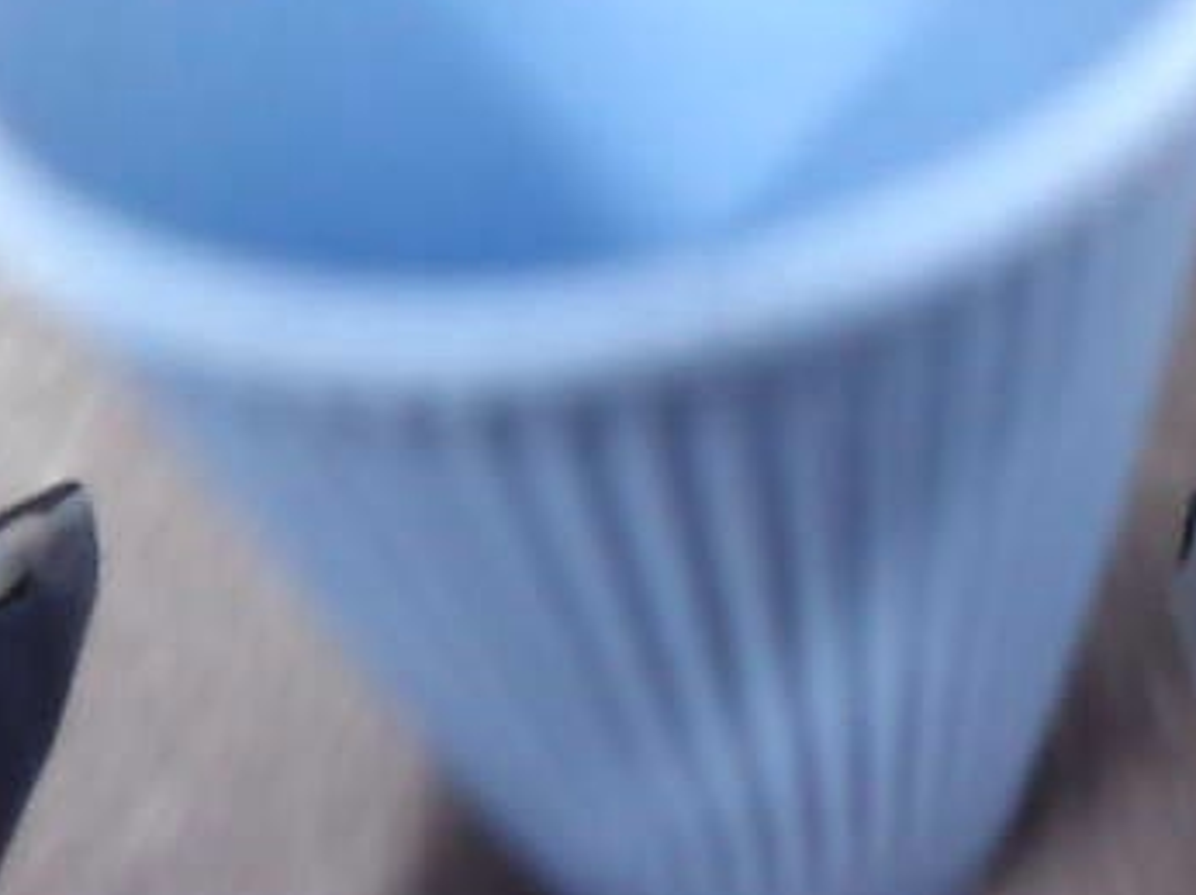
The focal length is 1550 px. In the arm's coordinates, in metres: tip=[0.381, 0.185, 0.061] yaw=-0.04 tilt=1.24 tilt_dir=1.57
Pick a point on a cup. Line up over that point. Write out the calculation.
Cup: pixel (599, 53)
Spot straight below the gripper: (688, 791)
Offset right in the picture: about -0.001 m
Offset up in the picture: about 0.033 m
Picture right, in the arm's axes = (cos(yaw), sin(yaw)) = (cos(-0.04), sin(-0.04)) = (0.999, -0.040)
Picture up, in the arm's axes = (-sin(yaw), cos(yaw)) = (0.040, 0.999)
Move = offset right * picture right + offset up * picture up = -0.001 * (0.999, -0.040) + 0.033 * (0.040, 0.999) = (0.000, 0.033) m
Goal = tip + move = (0.381, 0.185) + (0.000, 0.033) = (0.381, 0.218) m
Distance to move = sqrt(0.000^2 + 0.033^2) = 0.033 m
Lined up before moving (within 0.02 m)? 0.033 >= 0.02, so no
